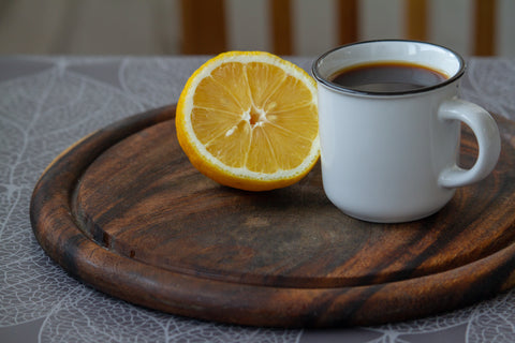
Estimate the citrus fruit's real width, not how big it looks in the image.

3.0 inches

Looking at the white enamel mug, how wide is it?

3.1 inches

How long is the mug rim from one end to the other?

3.0 inches

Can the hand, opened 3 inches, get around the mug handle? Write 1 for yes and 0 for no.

1

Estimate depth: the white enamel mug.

19.7 inches

